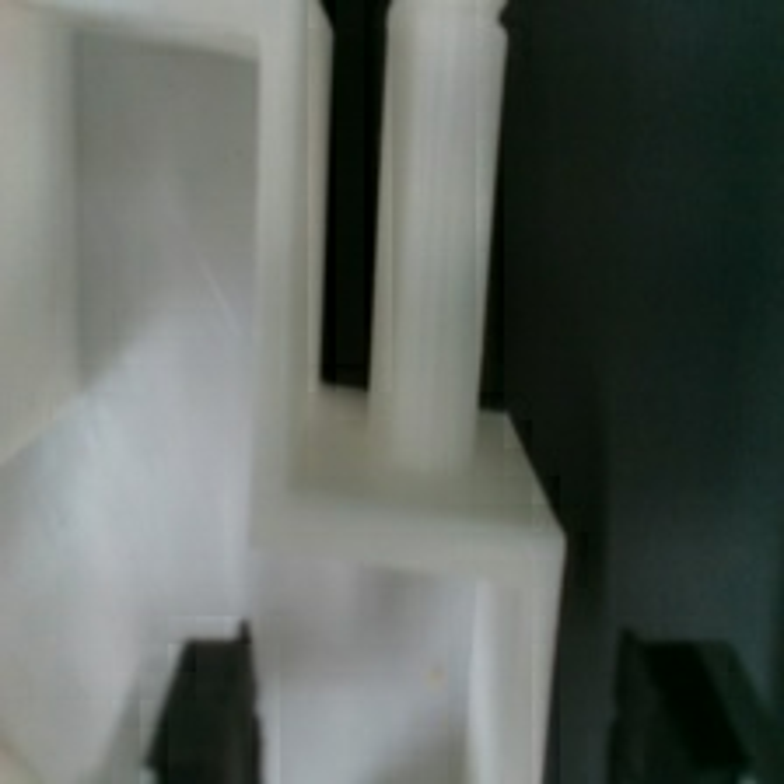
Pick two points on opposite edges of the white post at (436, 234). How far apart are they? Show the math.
Actual span ≈ 1.4 cm
Endpoints: (381, 232), (489, 237)
Apparent span = √((489 - 381)² + (237 - 232)²) = 108 px
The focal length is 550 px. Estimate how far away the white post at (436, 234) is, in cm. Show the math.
Depth = focal length × actual span / apparent span = 550 × 1.4 / 108 = 7.1 cm
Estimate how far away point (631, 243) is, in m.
0.086
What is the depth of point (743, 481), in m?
0.092
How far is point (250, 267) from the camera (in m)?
0.083
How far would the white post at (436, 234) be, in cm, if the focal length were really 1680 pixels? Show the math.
Depth = focal length × actual span / apparent span = 1680 × 1.4 / 108 = 21.8 cm
